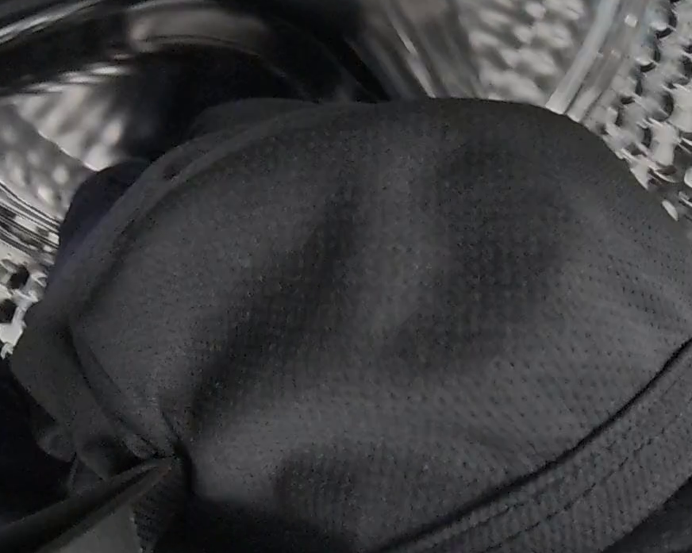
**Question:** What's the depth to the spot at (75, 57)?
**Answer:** 17.9 centimeters

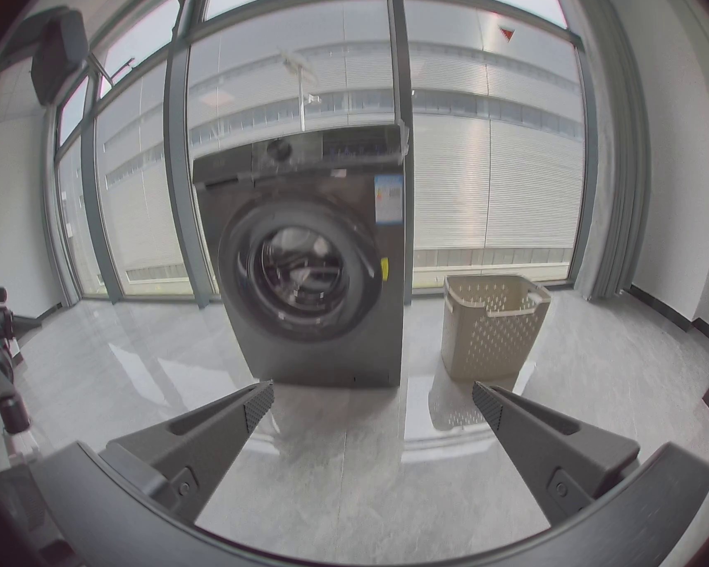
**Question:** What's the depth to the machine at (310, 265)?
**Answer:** 62.6 centimeters

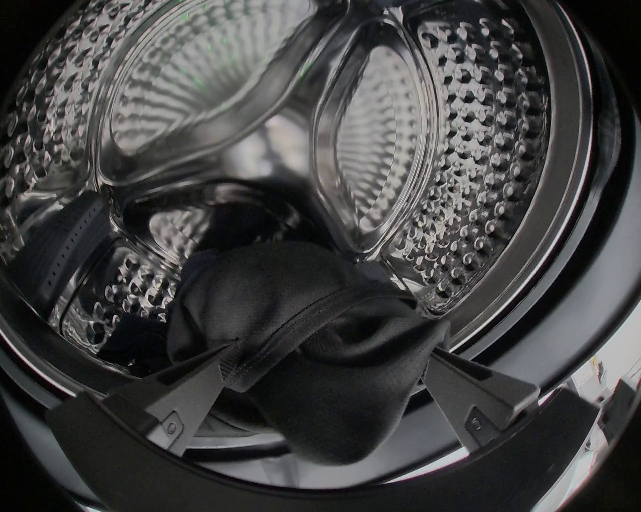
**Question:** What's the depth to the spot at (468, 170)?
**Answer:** 18.5 centimeters

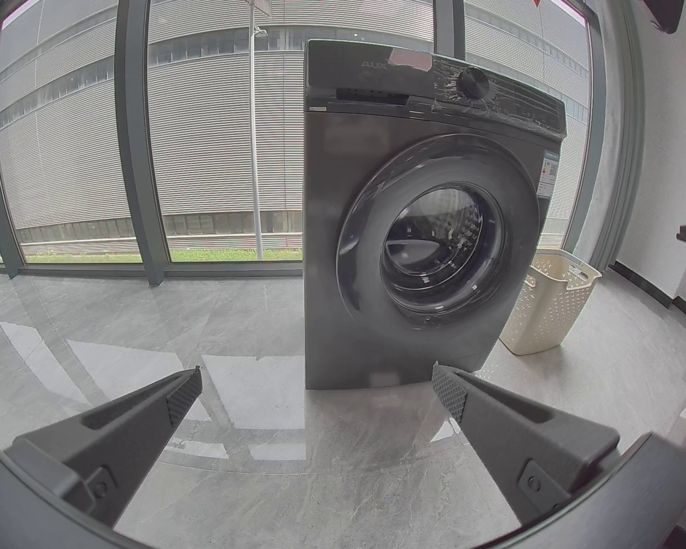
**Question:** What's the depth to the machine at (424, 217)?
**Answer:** 51.0 centimeters

